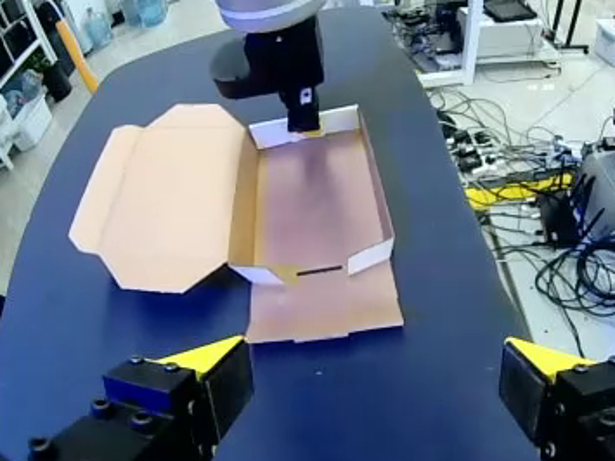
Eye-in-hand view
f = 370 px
> Measure how far the point at column 569, row 188 and the point at column 120, row 328 are from each other.
A) 290 centimetres B) 138 centimetres
B
> Please report the distance between the lens and the point at column 248, row 92.
A) 19 centimetres B) 59 centimetres C) 33 centimetres D) 103 centimetres
C
> How much distance separates the camera from the point at column 120, row 328?
A) 36 centimetres B) 58 centimetres
A
> Would the point at column 163, row 110 be farther from the viewpoint than the point at column 288, row 448?
A) No B) Yes
B
> Find the depth of the point at column 77, row 77.
A) 295 centimetres B) 450 centimetres
A
